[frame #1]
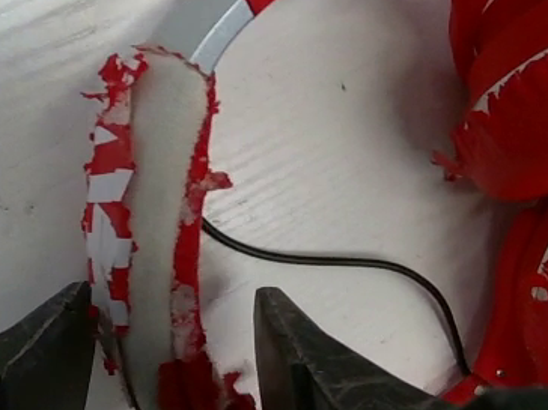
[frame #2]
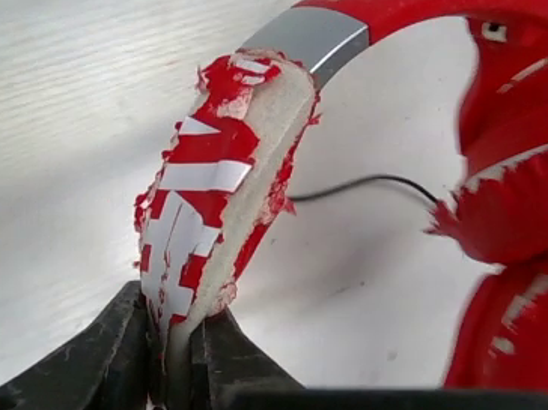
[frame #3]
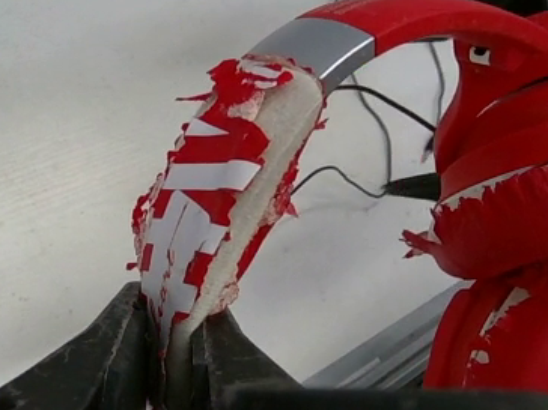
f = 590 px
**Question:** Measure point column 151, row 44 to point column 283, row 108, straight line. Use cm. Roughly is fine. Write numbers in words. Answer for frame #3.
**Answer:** thirty-nine centimetres

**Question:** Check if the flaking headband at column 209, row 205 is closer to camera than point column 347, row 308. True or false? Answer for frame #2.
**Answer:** true

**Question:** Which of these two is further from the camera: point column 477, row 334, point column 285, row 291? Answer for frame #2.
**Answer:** point column 285, row 291

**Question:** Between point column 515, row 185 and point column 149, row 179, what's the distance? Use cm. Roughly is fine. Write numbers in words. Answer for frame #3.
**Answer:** thirty-three centimetres

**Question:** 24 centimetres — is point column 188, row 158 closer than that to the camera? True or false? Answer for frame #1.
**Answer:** true

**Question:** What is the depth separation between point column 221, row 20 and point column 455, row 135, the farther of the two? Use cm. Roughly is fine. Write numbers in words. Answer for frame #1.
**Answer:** six centimetres

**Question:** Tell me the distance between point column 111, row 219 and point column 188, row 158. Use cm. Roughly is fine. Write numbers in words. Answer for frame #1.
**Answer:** two centimetres

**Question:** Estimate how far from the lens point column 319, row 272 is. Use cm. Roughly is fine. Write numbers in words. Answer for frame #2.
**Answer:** thirty-two centimetres

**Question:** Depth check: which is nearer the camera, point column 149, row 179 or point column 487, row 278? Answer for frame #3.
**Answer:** point column 487, row 278

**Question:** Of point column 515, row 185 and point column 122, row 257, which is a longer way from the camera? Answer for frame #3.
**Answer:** point column 122, row 257

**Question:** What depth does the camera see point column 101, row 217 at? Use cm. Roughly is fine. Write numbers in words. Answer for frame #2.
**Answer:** twenty-seven centimetres

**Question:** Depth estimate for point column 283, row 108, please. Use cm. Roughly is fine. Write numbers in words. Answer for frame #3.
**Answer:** eleven centimetres

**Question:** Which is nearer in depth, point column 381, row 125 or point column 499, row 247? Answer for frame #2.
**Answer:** point column 499, row 247

